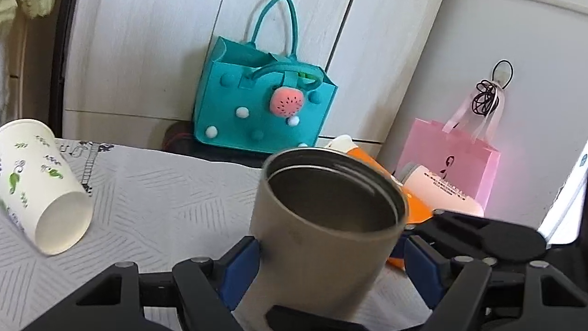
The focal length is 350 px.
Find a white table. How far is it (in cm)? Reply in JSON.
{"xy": [148, 200], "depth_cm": 26.8}
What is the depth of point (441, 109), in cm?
109.8
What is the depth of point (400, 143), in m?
1.236
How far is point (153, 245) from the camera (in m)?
0.226
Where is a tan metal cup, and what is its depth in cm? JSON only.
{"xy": [320, 237], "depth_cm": 13.4}
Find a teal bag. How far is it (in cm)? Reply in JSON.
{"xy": [264, 102], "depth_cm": 72.9}
